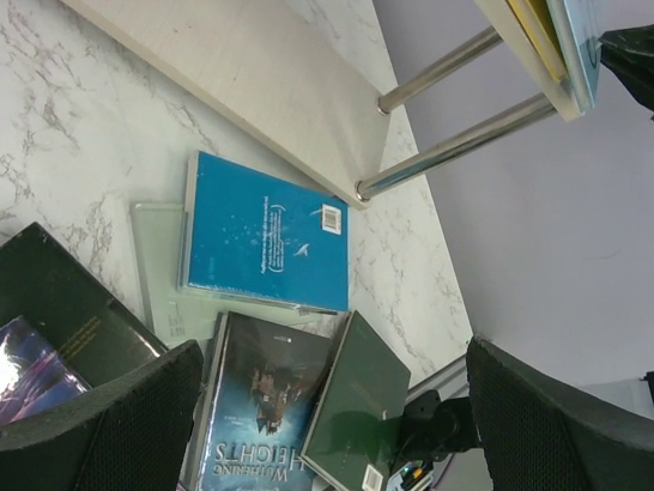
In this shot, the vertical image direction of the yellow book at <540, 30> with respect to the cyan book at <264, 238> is up.
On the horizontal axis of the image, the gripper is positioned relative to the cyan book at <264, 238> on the right.
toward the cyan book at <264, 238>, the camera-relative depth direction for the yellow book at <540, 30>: farther
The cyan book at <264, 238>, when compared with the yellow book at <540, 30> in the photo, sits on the left.
